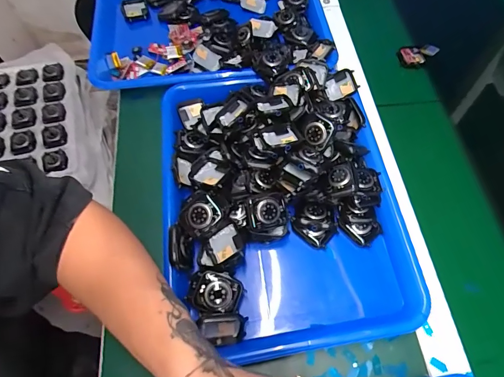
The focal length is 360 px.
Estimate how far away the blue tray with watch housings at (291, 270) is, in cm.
40.9
